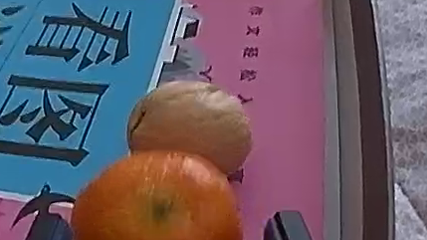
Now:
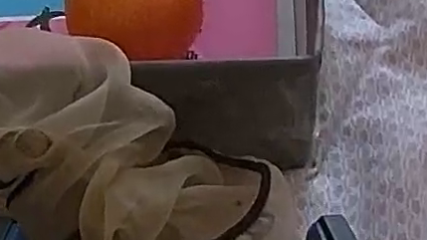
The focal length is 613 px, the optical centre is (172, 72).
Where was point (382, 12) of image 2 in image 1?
out of view
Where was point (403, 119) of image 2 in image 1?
out of view
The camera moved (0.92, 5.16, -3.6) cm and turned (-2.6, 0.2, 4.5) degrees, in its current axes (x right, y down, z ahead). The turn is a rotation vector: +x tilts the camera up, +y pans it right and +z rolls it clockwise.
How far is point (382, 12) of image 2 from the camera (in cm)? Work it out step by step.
Match in image 1: out of view, so can't triangulate
Depth by eye ≈ 20.0 cm
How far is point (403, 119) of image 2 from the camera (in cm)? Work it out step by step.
Match in image 1: out of view, so can't triangulate
Depth by eye ≈ 16.5 cm
